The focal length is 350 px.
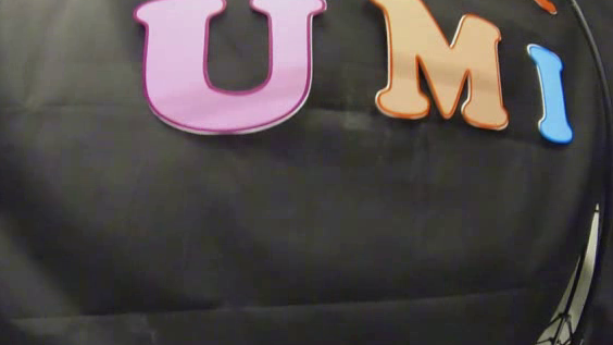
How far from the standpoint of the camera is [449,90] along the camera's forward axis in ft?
1.811

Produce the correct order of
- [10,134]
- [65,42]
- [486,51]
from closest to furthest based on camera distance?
[10,134]
[65,42]
[486,51]

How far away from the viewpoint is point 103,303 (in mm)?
382

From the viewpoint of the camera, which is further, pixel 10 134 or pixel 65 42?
pixel 65 42

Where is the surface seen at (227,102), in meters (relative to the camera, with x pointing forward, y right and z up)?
(0.470, -0.106, 0.114)

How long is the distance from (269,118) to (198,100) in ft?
0.334

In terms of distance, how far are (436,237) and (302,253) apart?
0.767 ft

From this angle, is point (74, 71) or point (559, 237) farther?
point (559, 237)

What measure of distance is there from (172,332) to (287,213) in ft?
0.841

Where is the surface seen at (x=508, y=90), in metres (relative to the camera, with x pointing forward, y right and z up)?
(0.601, 0.401, 0.210)

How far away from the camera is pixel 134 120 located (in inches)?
16.99

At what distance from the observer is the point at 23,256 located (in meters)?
0.344

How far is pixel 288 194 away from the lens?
1.600 ft

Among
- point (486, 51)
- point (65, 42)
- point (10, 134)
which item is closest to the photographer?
point (10, 134)

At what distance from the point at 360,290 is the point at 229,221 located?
236 mm

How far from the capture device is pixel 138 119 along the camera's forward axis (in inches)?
17.09

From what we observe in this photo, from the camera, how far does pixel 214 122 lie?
0.465 metres

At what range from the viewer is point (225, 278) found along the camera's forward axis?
450 mm

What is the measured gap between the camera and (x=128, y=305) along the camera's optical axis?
39.6cm

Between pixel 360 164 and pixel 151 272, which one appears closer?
pixel 151 272

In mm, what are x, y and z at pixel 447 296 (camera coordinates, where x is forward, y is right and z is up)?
(551, 260, -236)

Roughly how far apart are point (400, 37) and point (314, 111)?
212mm

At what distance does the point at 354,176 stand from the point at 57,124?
437 mm
